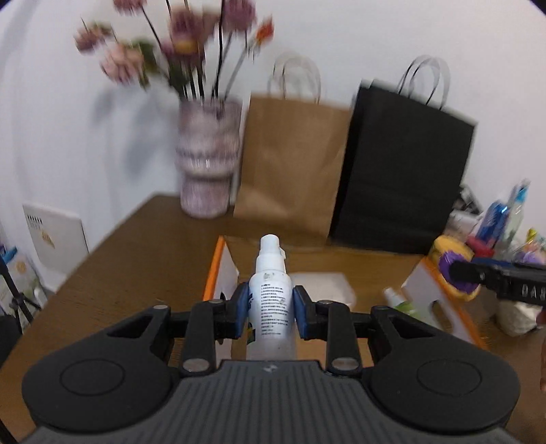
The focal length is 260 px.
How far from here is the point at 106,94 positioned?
50.2 centimetres

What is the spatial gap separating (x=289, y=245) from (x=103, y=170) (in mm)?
574

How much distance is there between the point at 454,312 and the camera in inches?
10.83

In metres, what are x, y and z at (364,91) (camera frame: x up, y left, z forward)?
(0.253, -0.173, 0.403)

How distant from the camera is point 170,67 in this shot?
0.37 meters

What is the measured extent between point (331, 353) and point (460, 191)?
0.59m

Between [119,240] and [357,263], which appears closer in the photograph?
[357,263]

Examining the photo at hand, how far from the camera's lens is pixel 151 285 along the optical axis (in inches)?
13.15

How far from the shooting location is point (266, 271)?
0.15 metres

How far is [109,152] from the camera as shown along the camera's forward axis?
0.58 meters

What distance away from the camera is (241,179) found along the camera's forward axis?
21.45 inches

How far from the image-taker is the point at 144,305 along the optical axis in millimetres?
299

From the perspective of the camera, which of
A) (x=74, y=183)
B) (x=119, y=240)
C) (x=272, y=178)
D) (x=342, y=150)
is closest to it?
(x=119, y=240)

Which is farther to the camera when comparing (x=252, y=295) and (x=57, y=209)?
(x=57, y=209)

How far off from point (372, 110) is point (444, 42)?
1.049 feet

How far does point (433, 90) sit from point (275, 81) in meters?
0.37

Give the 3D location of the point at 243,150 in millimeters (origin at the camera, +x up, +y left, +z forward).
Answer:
(164, 60, 520)
